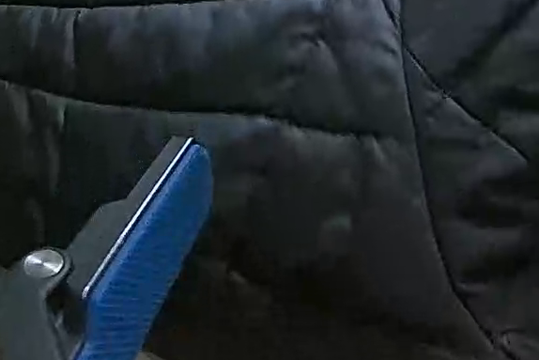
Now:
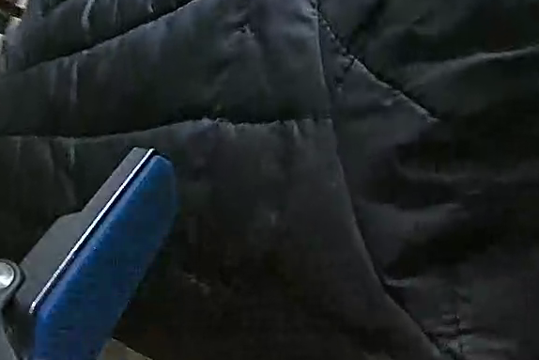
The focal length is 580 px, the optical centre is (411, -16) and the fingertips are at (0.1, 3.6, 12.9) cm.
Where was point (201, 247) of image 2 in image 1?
[247, 240]
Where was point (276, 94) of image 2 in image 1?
[354, 112]
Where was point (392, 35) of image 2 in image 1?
[492, 87]
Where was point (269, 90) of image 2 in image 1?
[346, 107]
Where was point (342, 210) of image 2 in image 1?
[421, 223]
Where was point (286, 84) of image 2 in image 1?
[367, 105]
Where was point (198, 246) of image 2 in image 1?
[242, 237]
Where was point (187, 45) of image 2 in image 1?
[239, 41]
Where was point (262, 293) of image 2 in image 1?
[312, 288]
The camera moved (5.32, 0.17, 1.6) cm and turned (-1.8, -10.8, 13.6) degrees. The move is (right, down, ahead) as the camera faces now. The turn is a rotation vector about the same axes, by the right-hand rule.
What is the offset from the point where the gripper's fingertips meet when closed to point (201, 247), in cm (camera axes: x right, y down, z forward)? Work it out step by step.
Same point in image 1: (247, 240)
Lens distortion: too large to triangulate
Estimated depth ≈ 12.8 cm
Right of the camera ≈ -5.3 cm
Down from the camera ≈ 6.6 cm
From the fingertips = (right, down, depth) - fingertips = (-5.3, 6.6, 12.8) - (0.1, 3.6, 12.9) = (-5.4, 3.0, -0.1) cm
If I closed now, would that point be between the fingertips? no
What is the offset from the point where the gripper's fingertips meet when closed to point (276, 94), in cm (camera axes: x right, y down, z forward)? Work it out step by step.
Same point in image 1: (354, 112)
Lens distortion: small
Corrected for the turn = (354, 112) rotated by (1.8, 10.8, -13.6) degrees = (492, 90)
Parallax in x = 492 - 276 = 216 px
Pixels from centre = 492 - 411 = 81 px
Depth = (focal length × move right - pixels from centre × move ahead) / parallax = (580 × 5.32 - 81 × 1.6) / 216 = (3085.6 - 129.6) / 216 = 2956 / 216 = 13.7 cm
Right of the camera ≈ -3.3 cm
Down from the camera ≈ 2.7 cm
From the fingertips = (right, down, depth) - fingertips = (-3.3, 2.7, 13.7) - (0.1, 3.6, 12.9) = (-3.4, -0.9, 0.8) cm
If I closed now, would that point be between the fingertips? maybe
